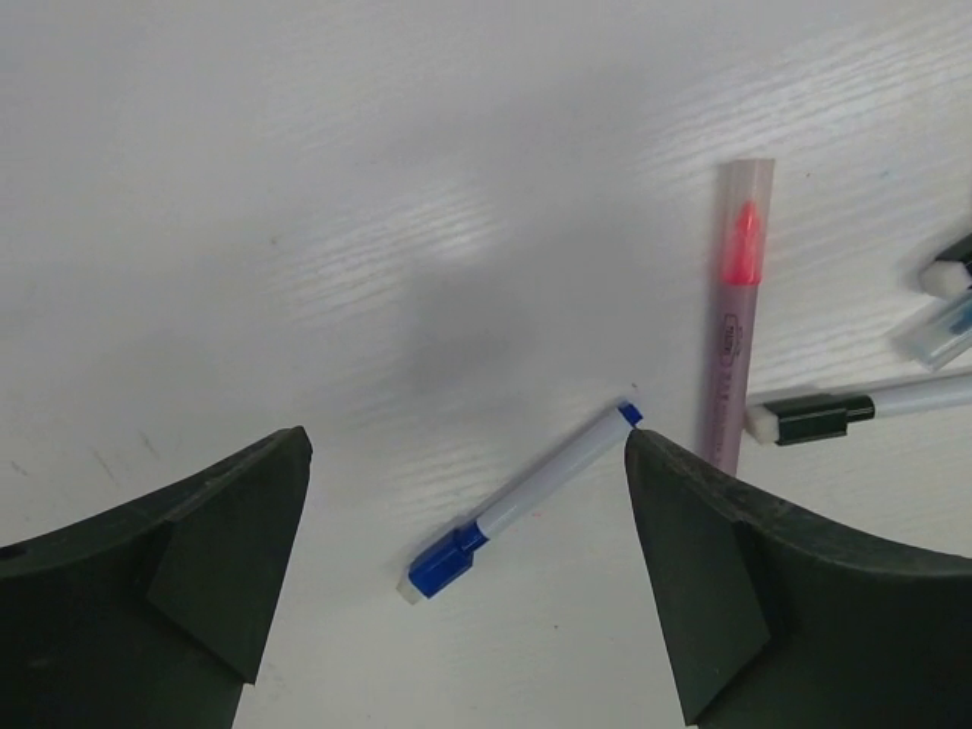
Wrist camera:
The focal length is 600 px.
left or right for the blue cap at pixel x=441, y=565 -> Should be left.
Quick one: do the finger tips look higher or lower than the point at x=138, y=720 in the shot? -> In the shot, the finger tips appear higher than the point at x=138, y=720.
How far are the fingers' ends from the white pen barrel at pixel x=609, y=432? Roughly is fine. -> 0.08 metres.
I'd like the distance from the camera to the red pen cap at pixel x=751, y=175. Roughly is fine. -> Roughly 0.19 metres from the viewpoint.
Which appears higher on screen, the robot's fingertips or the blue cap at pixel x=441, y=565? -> The robot's fingertips are higher in the 2D image.
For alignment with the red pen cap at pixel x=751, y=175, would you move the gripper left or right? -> Going by the photo, right.
